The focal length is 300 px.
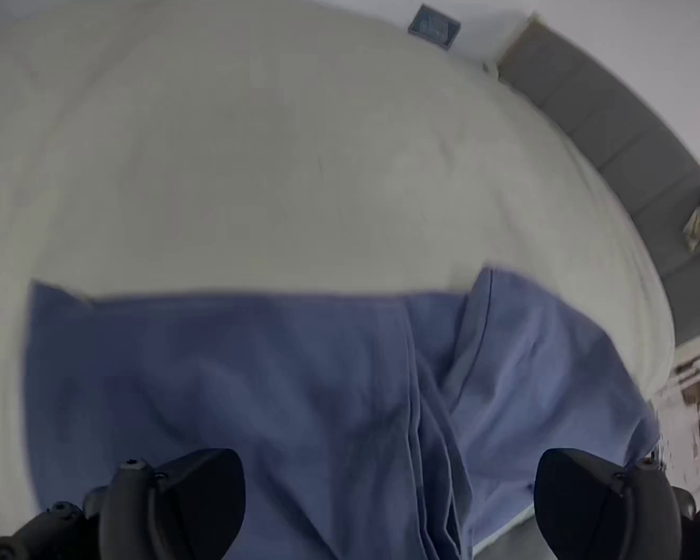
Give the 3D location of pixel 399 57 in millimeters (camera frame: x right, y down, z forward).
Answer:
(80, -427, 473)

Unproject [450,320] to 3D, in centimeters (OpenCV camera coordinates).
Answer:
(7.1, 2.9, 20.5)

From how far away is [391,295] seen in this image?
197 mm

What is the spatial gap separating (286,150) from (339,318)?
0.144 metres

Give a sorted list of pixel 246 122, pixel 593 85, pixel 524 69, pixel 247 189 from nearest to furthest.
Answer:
pixel 247 189 → pixel 246 122 → pixel 593 85 → pixel 524 69

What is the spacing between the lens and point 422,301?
20.4 centimetres

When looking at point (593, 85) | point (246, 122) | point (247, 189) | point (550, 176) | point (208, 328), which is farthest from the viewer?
point (593, 85)

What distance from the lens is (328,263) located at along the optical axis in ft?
0.627

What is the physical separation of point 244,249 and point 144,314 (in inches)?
2.68

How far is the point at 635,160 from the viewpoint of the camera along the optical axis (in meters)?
0.486

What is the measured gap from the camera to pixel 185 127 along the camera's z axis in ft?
0.649

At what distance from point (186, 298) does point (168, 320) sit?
0.016 m

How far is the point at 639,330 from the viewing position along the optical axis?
35.2cm

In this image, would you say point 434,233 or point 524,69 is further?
point 524,69

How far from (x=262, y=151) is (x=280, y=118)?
0.168 ft

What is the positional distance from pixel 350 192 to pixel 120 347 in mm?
186

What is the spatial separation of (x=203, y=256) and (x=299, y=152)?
12.0 cm

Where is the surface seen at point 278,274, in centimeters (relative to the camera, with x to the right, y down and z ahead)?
(-4.2, -0.3, 17.4)

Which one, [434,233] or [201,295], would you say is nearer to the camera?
[201,295]

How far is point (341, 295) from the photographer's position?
0.182 meters

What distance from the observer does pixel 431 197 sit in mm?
269

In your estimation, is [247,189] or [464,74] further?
[464,74]

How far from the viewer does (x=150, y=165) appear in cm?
17.2
